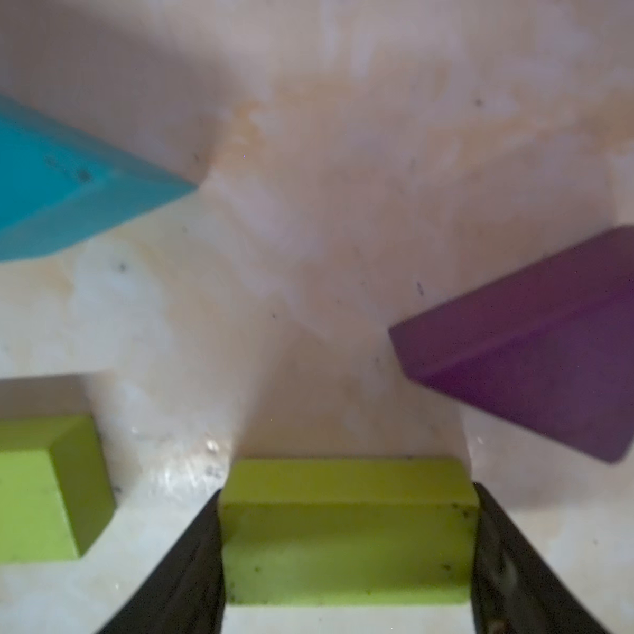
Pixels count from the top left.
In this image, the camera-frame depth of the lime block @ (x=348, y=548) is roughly 0.082 meters.
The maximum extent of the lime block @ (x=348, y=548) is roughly 0.058 meters.
